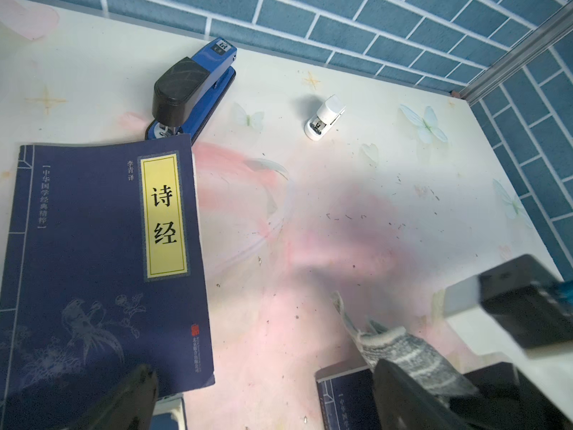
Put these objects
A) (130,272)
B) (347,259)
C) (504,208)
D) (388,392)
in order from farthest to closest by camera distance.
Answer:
(504,208) → (347,259) → (130,272) → (388,392)

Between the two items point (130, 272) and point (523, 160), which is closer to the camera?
point (130, 272)

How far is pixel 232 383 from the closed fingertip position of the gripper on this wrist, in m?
0.119

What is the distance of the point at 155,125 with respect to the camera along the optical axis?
0.740 feet

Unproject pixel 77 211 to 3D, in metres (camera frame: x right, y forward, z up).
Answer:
(-0.157, 0.167, 0.003)

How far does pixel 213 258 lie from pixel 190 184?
65 millimetres

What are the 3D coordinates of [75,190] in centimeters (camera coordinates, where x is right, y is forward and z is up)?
(-16.2, 17.1, 1.8)

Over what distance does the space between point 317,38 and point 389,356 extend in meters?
0.415

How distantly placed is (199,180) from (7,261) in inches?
5.77

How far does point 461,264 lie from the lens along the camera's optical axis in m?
0.370

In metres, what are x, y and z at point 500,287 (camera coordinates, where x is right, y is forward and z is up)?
(0.103, 0.125, -0.033)

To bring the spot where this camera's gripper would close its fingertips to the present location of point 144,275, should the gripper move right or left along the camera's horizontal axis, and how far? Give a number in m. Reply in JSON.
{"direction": "left", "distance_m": 0.098}

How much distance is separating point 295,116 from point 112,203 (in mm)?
239

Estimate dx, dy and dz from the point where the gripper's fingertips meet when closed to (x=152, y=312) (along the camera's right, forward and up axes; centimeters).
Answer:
(-8.9, 7.1, -1.0)

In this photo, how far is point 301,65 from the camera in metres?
0.378

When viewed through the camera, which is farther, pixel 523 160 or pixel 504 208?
pixel 523 160

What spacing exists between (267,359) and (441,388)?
0.412 feet

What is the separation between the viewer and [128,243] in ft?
0.561

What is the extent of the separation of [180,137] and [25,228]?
12.4 cm

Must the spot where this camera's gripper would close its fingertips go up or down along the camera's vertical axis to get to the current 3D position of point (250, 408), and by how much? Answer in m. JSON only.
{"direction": "down", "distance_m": 0.088}

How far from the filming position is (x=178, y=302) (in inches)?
6.63

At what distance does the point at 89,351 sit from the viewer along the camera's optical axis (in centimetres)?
14.3

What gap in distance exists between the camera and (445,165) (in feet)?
1.498

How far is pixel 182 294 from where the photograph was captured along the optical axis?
0.559ft

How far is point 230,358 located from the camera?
0.187 meters

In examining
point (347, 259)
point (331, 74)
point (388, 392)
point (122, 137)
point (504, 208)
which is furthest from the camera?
point (504, 208)
